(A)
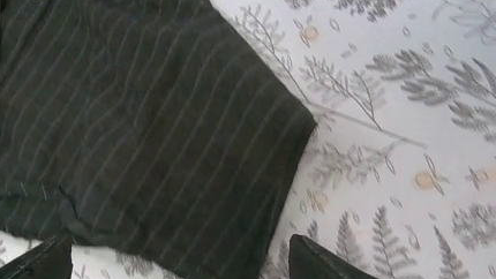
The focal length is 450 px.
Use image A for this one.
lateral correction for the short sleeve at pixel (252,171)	Right
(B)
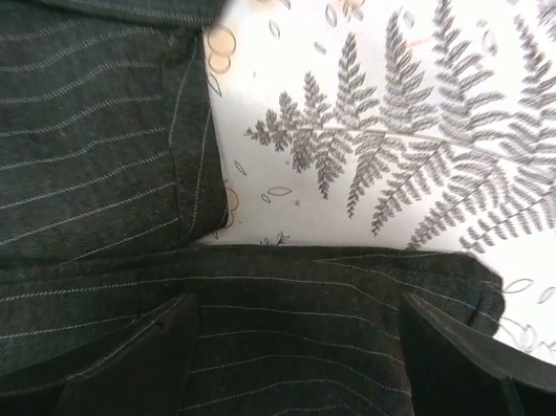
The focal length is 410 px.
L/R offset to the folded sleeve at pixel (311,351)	Right by 6 mm
